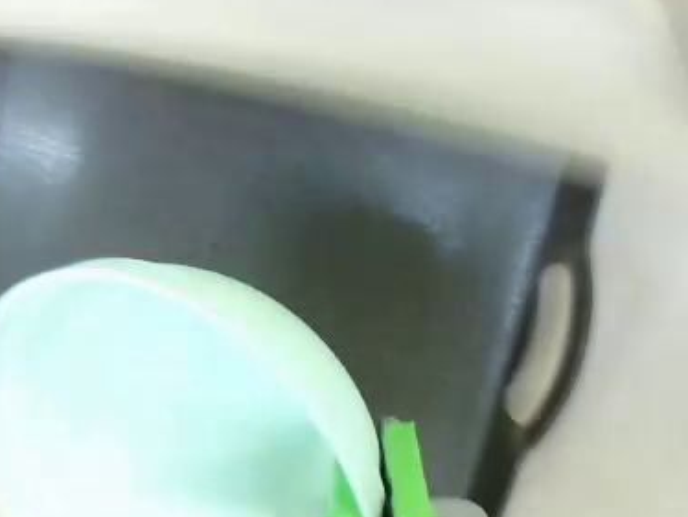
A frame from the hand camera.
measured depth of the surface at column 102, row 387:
16 centimeters
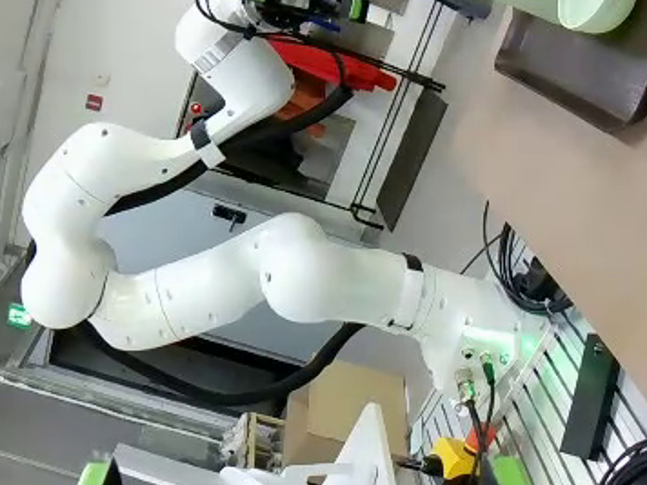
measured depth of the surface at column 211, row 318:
92 centimeters
